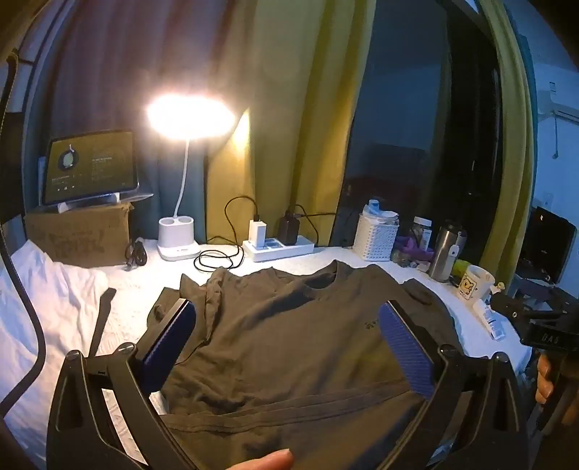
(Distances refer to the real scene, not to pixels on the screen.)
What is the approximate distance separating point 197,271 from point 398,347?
1.428 feet

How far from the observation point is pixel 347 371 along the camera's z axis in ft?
0.856

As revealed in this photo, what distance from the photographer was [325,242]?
0.665m

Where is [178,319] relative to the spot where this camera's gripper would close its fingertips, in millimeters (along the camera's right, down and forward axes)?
(-49, 1, -46)

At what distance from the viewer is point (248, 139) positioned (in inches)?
17.39

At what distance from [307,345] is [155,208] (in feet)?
1.523

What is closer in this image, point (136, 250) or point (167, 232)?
point (136, 250)

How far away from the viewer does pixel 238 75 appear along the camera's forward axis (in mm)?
367

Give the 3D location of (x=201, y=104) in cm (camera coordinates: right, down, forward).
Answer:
(-17.4, -26.8, 35.5)

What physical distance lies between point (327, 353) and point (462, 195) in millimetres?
1129

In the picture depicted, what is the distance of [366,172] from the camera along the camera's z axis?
68.3 cm

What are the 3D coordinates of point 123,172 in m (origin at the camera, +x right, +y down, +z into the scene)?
(-0.365, -0.146, 0.370)

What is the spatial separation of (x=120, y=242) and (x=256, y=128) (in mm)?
387

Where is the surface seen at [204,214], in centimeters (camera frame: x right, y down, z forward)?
(-22.0, -6.4, 54.5)

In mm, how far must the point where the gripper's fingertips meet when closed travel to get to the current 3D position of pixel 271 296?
266

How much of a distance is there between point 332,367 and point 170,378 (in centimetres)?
20.9

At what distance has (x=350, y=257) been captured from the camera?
2.056 ft

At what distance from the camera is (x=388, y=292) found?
44.8 cm

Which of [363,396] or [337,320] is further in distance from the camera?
[337,320]

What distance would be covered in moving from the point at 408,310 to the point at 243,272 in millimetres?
362

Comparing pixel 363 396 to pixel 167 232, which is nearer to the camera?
pixel 363 396

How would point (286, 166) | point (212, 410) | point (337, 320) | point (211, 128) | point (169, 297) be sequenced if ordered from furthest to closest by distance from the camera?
point (286, 166) > point (211, 128) > point (337, 320) > point (169, 297) > point (212, 410)

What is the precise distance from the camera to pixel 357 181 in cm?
67.4

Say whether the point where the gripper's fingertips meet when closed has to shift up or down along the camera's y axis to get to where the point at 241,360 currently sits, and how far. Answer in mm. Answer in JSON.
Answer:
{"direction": "down", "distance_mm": 124}

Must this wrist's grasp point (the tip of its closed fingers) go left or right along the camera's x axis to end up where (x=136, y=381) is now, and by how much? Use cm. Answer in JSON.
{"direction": "left", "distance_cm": 4.9}

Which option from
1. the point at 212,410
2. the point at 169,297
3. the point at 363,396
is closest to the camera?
the point at 212,410

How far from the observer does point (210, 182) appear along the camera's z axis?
1.648ft
